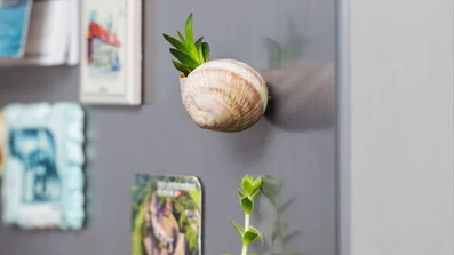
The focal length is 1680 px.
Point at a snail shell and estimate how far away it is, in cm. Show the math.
Position in the image: (224, 95)
Opposite edges: (181, 90), (267, 100)
Span in pixels = sqrt((267 - 181)^2 + (100 - 90)^2) = 87 px
Real span: about 3.8 cm
Depth = focal length * real span / span in pixels = 1680 * 3.8 / 87 = 73.4 cm
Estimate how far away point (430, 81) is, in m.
0.737
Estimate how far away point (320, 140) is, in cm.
73.4
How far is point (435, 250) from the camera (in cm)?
74.1
